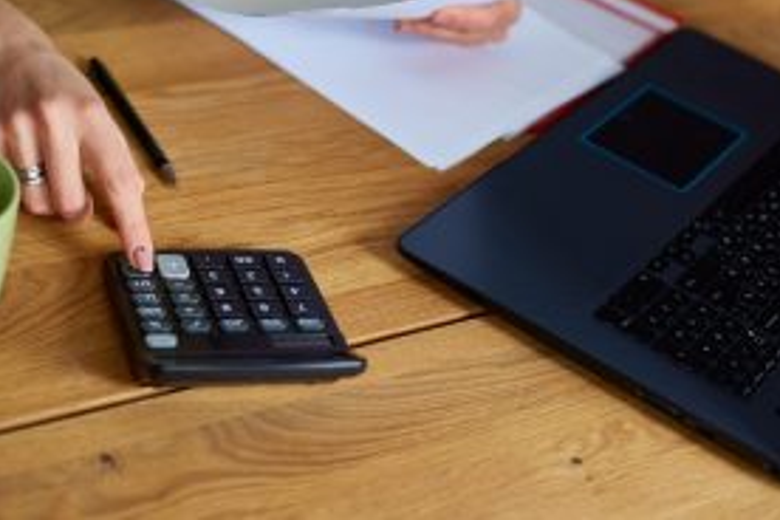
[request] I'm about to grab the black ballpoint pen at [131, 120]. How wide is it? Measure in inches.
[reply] ~0.3 in.
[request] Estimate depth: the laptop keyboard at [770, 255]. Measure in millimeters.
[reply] ~1323 mm.
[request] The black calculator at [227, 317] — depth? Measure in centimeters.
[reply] ~119.3 cm.
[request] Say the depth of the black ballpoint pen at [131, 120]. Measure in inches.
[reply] ~52.7 in.
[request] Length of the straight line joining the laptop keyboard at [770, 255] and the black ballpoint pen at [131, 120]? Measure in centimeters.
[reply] ~38.3 cm.
